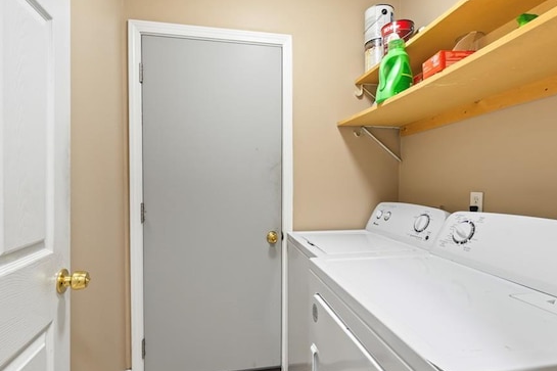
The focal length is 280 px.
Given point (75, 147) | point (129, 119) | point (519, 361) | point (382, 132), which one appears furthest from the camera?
point (382, 132)

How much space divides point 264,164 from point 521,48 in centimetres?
134

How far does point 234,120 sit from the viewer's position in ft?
5.98

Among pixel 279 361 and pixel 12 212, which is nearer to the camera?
pixel 12 212

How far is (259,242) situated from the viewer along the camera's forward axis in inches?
73.5

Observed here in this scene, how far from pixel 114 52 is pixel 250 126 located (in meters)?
0.86

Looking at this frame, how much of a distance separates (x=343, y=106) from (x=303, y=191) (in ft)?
2.18

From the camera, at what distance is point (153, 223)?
1760 mm

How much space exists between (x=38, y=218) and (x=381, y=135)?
1941mm

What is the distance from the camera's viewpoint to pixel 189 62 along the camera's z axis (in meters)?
1.77

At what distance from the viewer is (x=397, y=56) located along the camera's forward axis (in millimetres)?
1397

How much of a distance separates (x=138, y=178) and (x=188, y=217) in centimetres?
38

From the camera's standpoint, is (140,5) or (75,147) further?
(140,5)

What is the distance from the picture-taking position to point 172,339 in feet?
5.88

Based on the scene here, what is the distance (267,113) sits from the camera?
73.3 inches

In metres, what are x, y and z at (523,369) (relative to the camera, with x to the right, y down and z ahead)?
(0.46, 0.34, 0.53)

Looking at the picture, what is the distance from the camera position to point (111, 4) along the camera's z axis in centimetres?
153

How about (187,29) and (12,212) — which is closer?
(12,212)

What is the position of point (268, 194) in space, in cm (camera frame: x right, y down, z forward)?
(-7, 6, 188)

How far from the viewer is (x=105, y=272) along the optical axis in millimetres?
1446

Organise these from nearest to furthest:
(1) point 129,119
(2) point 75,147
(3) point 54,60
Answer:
(3) point 54,60
(2) point 75,147
(1) point 129,119

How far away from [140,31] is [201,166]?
2.94ft

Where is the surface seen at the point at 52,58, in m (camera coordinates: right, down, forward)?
(-0.62, -0.35, 0.78)
